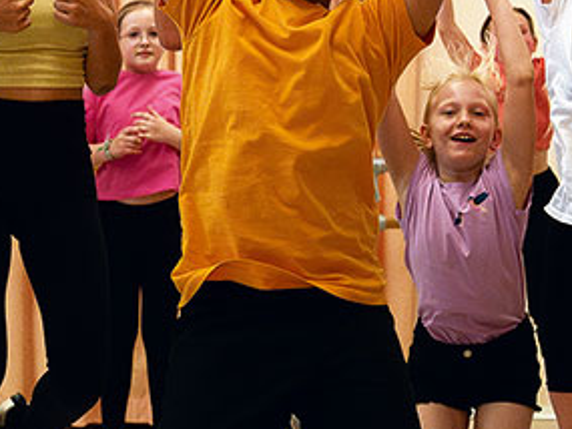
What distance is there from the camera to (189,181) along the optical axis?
196cm

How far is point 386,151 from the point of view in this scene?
2.70 meters

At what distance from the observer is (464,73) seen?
2.66 metres

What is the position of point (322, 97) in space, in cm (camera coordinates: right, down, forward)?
(6, -18, 191)

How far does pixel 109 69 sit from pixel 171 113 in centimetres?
154

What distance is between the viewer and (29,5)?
87.6 inches

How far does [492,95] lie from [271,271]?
952 millimetres

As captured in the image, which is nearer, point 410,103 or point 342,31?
point 342,31

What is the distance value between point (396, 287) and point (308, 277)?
326cm

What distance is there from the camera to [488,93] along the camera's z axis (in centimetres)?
264

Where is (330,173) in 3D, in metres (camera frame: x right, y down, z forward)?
(0.07, -0.06, 1.91)

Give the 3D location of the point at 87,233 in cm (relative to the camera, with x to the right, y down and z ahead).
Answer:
(-39, 4, 249)

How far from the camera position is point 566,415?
2157mm

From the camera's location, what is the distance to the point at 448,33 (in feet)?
10.2

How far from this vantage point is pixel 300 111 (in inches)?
74.8

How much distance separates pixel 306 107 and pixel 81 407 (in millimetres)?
948

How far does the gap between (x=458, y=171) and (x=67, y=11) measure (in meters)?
0.89

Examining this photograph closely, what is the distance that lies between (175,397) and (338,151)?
46cm

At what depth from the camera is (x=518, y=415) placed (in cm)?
245
